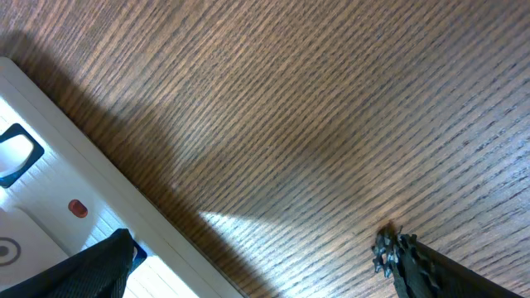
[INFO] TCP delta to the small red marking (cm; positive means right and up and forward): [-7, 1, 1]
